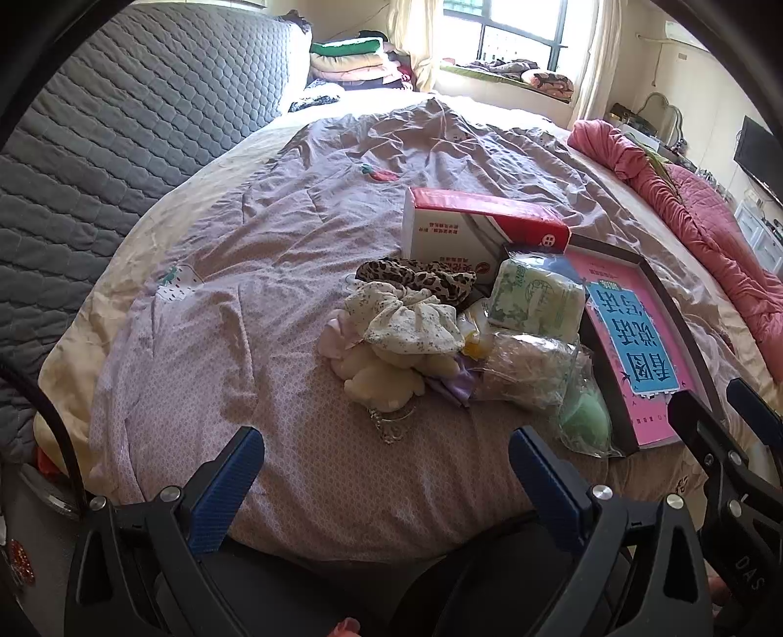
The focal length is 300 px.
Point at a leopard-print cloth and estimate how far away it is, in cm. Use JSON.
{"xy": [452, 286], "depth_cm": 23.4}
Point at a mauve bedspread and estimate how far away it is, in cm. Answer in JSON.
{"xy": [213, 361], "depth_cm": 23.4}
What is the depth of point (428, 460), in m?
0.204
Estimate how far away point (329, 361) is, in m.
0.242
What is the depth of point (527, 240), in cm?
27.6
